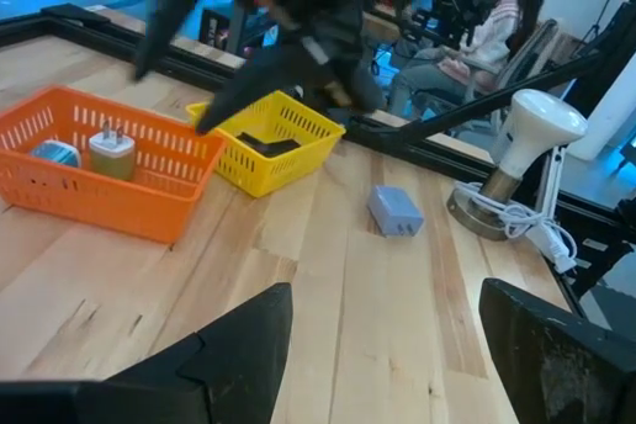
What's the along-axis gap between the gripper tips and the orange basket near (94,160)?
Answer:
About 237 millimeters along the axis.
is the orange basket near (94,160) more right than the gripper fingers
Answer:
no
